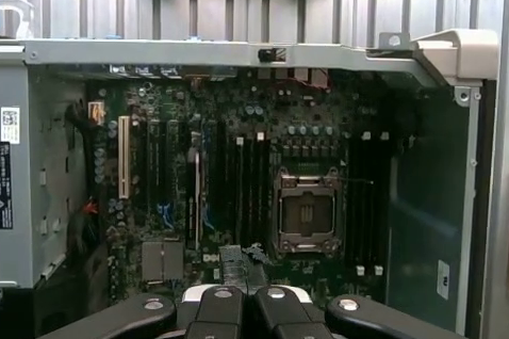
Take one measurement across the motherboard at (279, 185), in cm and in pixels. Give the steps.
Physical size ≈ 32.3 cm
Endpoints: (90, 183), (387, 187)
Apparent size = √((387 - 90)² + (187 - 183)²) = 297 px
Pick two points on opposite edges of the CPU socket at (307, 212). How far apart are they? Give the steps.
Physical size ≈ 8.4 cm
Endpoints: (306, 251), (308, 176)
Apparent size = √((308 - 306)² + (251 - 176)²) = 75 px
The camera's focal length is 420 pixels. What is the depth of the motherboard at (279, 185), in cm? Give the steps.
Distance = focal length × physical size / apparent size = 420 × 32.3 / 297 = 45.7 cm
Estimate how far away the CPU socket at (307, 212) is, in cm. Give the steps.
Distance = focal length × physical size / apparent size = 420 × 8.4 / 75 = 47.0 cm
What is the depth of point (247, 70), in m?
0.441
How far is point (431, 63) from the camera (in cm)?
30.8
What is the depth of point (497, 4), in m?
0.478
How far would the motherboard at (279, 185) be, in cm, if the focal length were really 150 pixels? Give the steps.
Distance = focal length × physical size / apparent size = 150 × 32.3 / 297 = 16.3 cm
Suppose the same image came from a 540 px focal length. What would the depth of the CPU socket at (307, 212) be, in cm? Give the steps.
Distance = focal length × physical size / apparent size = 540 × 8.4 / 75 = 60.5 cm
